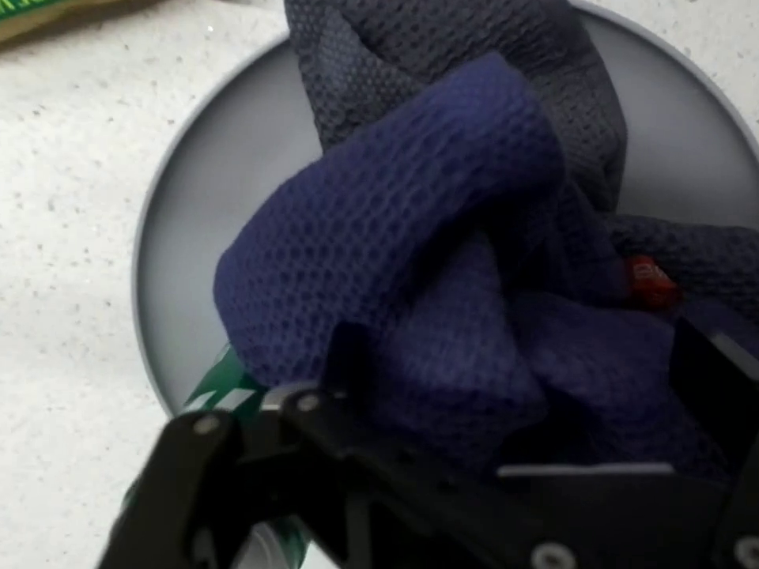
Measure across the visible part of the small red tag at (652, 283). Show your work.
Physical size ≈ 1.8 cm
Edges: (628, 284), (676, 283)
Size in the image = √((676 − 628)² + (284 − 283)²) = 48 px
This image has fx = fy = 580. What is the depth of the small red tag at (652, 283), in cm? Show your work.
Depth = focal length × physical size / size in the image = 580 × 1.8 / 48 = 21.8 cm
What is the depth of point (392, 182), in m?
0.131
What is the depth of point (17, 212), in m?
0.237
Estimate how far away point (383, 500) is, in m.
0.089
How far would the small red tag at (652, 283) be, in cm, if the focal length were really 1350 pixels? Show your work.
Depth = focal length × physical size / size in the image = 1350 × 1.8 / 48 = 50.6 cm
